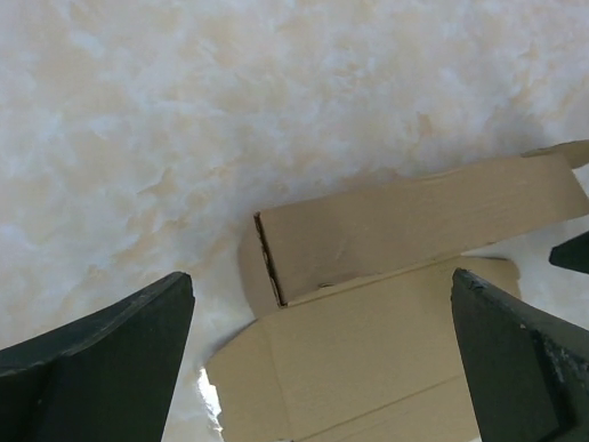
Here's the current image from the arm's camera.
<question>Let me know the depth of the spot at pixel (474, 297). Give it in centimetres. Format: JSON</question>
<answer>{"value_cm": 12.2}</answer>
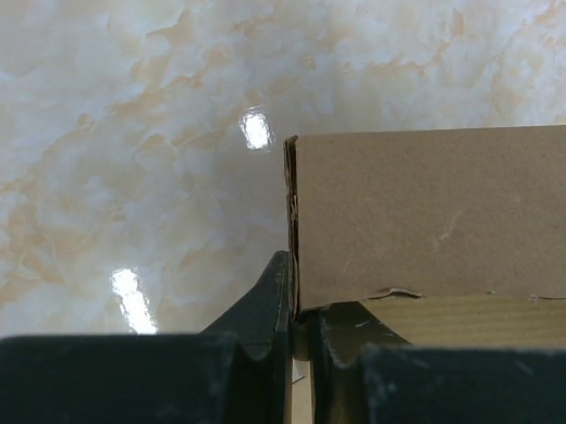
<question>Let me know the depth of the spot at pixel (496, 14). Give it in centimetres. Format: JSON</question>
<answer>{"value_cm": 33.3}</answer>
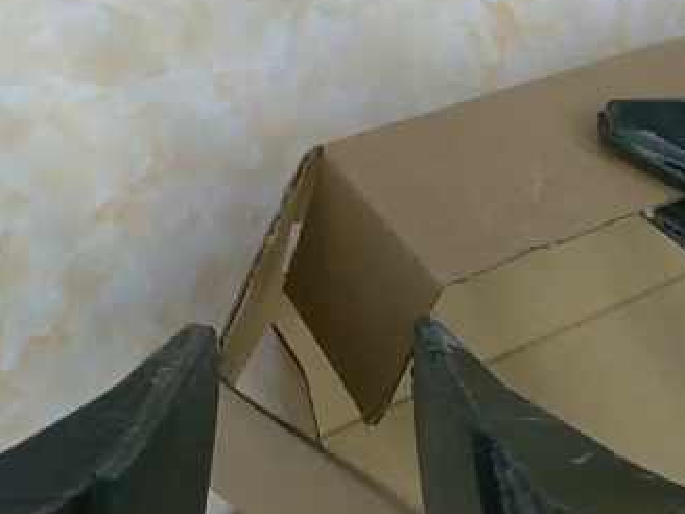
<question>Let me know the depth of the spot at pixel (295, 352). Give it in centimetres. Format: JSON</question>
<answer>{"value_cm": 27.9}</answer>
